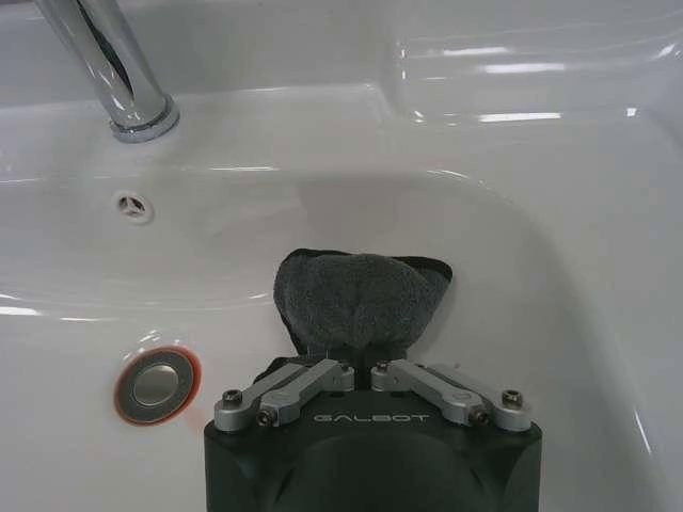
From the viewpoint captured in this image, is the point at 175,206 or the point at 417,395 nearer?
the point at 417,395

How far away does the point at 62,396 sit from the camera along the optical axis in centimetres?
31.7

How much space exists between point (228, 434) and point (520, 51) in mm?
274

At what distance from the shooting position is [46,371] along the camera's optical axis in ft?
1.060

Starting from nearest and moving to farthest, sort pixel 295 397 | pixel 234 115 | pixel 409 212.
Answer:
pixel 295 397
pixel 409 212
pixel 234 115

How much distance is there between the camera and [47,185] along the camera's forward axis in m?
0.280

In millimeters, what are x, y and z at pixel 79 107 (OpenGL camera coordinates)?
(-194, 115, -314)

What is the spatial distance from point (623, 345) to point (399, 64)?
0.705ft

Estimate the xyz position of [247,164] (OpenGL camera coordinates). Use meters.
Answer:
(-0.058, 0.061, -0.273)

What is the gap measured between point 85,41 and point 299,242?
17.1 cm

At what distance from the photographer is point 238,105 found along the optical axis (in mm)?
305

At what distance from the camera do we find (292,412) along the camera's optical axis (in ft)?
0.384

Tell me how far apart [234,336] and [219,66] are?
0.200 meters

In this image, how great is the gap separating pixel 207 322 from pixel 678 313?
0.289m

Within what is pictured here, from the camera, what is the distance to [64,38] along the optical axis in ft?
0.767

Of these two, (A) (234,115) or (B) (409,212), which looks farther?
(A) (234,115)

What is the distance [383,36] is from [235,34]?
0.102 metres

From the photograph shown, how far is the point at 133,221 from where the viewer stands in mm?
296

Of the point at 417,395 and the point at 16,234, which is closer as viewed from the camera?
the point at 417,395

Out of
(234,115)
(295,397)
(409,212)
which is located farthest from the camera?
(234,115)

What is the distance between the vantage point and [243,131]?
290 millimetres

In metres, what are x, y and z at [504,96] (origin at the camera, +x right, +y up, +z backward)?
(0.109, 0.105, -0.269)

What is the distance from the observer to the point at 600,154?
245 mm
